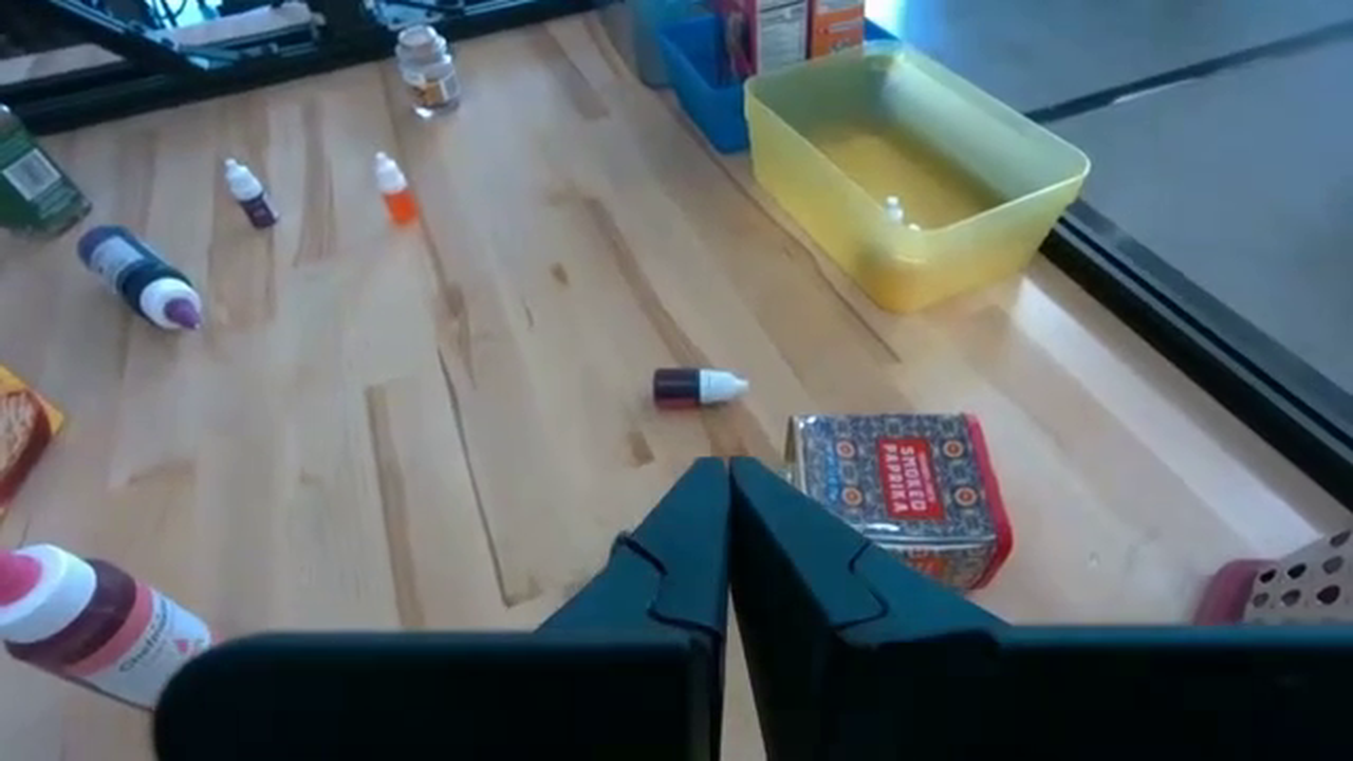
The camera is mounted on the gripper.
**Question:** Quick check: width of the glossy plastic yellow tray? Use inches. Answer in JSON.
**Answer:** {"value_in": 8.2}

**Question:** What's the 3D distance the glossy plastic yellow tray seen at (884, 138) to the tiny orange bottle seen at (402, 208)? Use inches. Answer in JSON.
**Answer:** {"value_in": 13.7}

